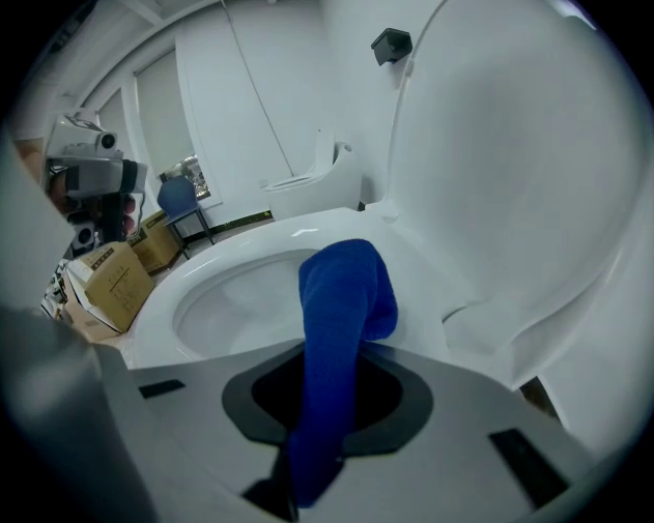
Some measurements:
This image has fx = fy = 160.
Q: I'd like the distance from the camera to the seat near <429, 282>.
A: About 5.8 in.
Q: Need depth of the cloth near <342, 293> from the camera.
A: About 3.3 in.
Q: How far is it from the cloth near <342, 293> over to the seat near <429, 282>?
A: About 4.6 in.
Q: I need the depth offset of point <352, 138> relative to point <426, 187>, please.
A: About 38.2 in.
